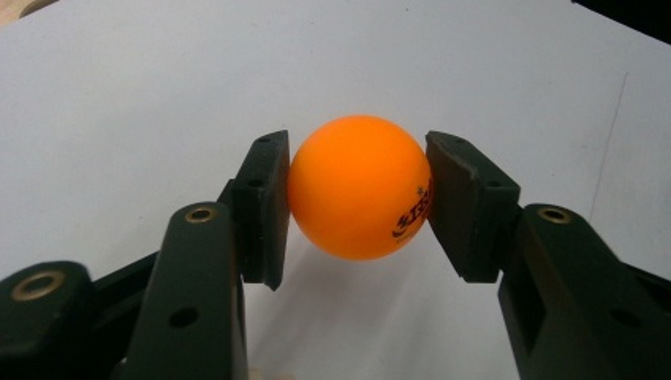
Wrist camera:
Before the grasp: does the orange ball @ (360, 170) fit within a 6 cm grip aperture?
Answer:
Yep
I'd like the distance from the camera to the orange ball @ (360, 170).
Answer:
80 mm
